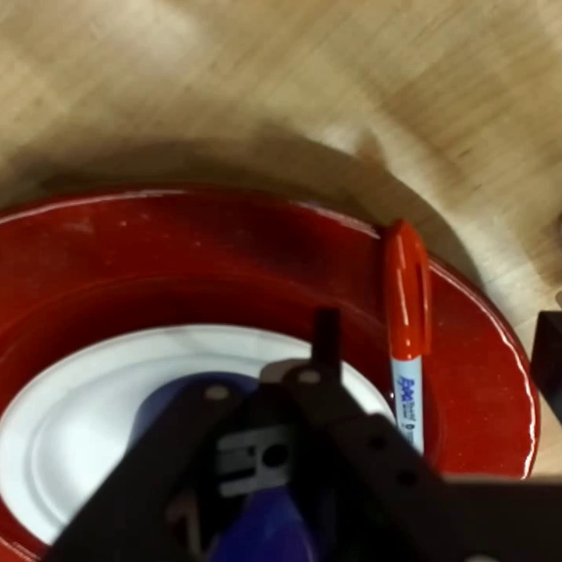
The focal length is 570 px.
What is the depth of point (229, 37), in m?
0.150
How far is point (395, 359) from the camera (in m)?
0.185
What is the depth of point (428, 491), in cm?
8.3
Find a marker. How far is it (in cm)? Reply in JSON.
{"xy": [407, 336], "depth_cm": 17.8}
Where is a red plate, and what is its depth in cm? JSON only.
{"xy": [168, 234], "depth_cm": 15.9}
